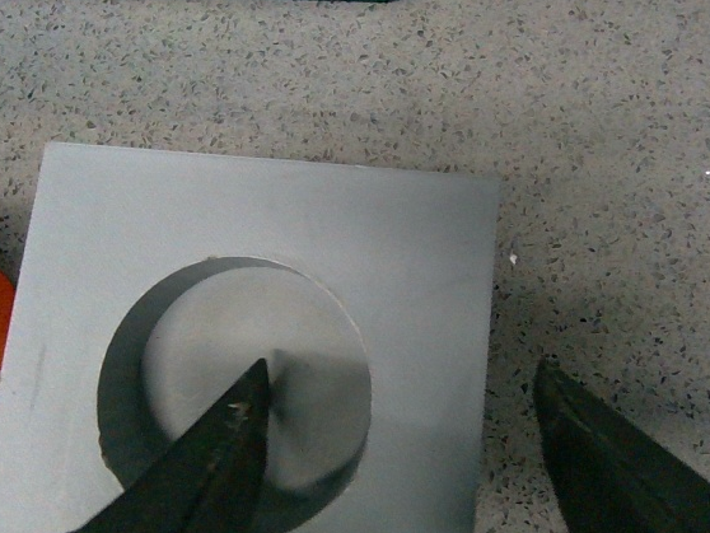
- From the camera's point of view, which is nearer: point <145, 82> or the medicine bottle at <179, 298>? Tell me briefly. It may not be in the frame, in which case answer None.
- None
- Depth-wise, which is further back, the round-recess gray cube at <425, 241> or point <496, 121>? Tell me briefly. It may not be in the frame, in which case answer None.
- Point <496, 121> is more distant.
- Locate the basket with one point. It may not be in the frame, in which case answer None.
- None
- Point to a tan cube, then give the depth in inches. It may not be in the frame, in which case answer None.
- None
